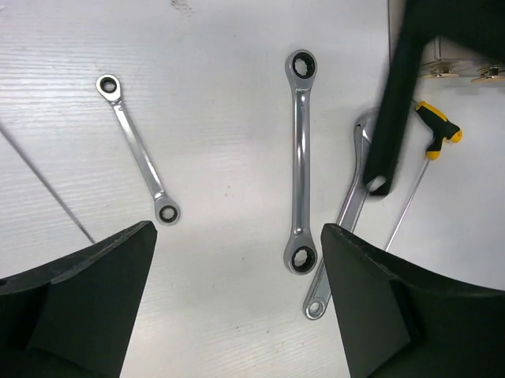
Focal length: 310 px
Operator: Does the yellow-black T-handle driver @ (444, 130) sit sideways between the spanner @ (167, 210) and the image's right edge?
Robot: yes
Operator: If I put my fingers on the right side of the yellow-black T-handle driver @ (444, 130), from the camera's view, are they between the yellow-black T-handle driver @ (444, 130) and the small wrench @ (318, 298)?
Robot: no
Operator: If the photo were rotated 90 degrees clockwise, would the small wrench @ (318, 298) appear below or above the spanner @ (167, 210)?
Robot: below
